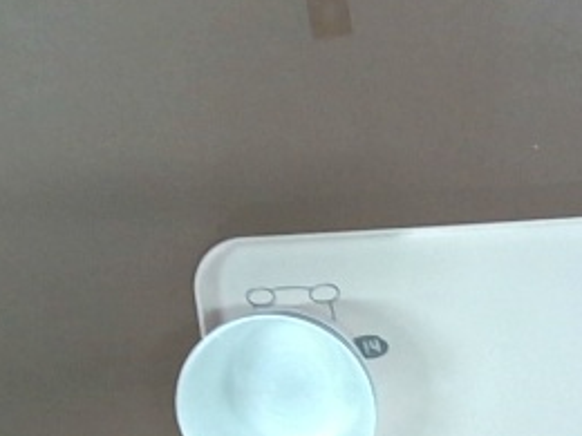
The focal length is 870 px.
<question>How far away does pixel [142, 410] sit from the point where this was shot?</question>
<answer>About 23 in.</answer>
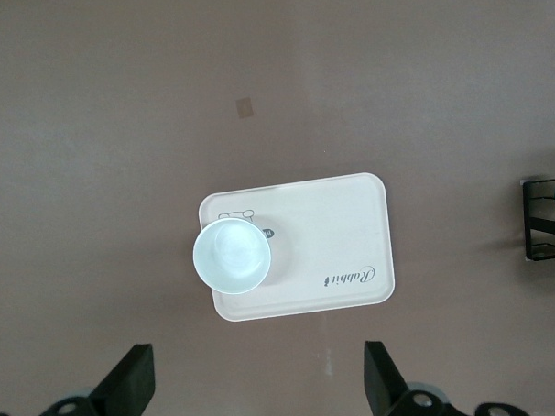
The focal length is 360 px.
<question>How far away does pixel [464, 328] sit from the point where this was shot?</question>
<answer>About 23 in.</answer>
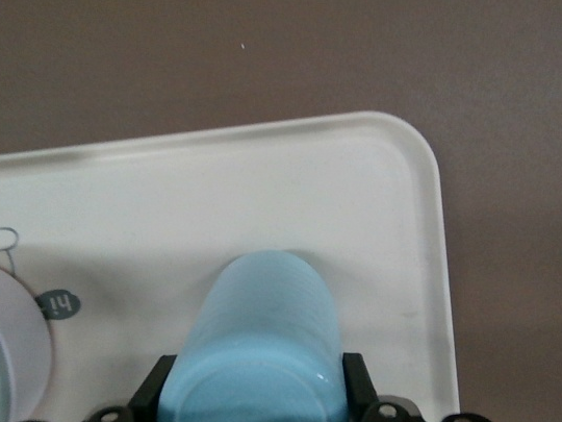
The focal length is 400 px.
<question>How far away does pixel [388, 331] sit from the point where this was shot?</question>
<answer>About 8 in.</answer>
